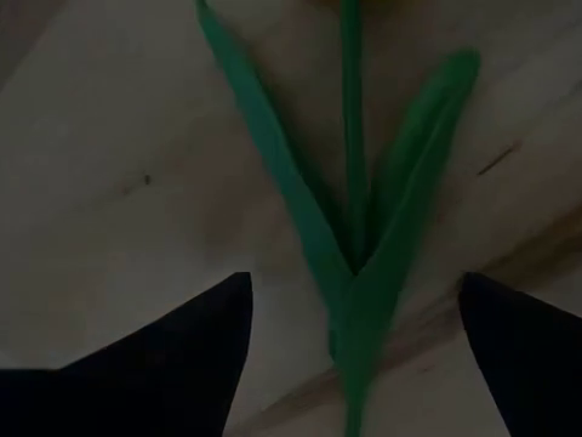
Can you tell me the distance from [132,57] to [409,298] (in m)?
0.099

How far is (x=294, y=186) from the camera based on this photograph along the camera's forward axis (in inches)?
4.11

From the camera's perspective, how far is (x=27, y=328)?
0.456 feet

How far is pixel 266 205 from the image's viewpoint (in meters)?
0.110

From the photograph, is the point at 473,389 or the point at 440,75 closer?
the point at 440,75

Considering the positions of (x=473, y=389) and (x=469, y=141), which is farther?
(x=473, y=389)

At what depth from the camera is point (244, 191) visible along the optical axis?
0.110 meters

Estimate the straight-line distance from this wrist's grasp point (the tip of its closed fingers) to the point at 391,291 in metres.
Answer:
0.009

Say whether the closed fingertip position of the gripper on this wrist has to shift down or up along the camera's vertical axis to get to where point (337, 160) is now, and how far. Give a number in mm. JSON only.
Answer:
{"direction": "up", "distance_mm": 34}

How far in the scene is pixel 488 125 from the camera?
9.4 centimetres

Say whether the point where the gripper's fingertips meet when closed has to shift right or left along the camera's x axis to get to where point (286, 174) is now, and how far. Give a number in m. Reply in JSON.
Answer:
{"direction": "left", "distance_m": 0.021}

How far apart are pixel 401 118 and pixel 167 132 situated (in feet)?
0.204

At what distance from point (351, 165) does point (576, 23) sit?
0.198 feet

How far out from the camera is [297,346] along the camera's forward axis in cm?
12.2

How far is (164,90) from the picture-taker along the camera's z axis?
0.105 m

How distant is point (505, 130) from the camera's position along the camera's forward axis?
93 mm

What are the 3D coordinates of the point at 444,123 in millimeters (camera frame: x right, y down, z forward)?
(37, -23, 93)

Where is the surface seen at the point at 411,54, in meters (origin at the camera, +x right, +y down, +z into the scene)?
(0.029, -0.039, 0.092)

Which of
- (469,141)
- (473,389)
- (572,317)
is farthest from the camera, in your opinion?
(473,389)

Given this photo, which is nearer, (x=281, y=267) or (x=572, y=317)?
(x=572, y=317)

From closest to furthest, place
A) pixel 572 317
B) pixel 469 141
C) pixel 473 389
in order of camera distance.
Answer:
pixel 572 317
pixel 469 141
pixel 473 389

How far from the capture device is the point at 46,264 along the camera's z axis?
0.424 ft

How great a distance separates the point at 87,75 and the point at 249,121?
0.045 meters

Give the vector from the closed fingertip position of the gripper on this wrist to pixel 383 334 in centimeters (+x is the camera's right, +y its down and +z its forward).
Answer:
(0.8, 1.6, 0.7)

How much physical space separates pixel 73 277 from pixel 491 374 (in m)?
0.123

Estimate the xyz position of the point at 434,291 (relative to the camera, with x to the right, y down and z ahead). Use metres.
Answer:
(0.041, 0.021, 0.109)

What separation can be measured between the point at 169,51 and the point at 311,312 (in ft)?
0.266
